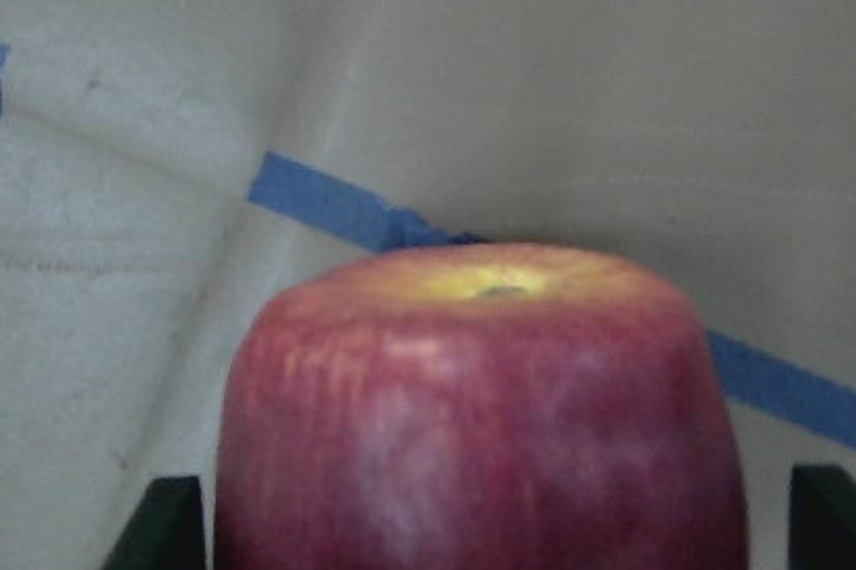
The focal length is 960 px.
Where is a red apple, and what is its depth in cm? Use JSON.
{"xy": [481, 446], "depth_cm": 11.7}
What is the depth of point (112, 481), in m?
0.180
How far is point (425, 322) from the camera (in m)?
0.131
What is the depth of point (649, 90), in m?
0.171
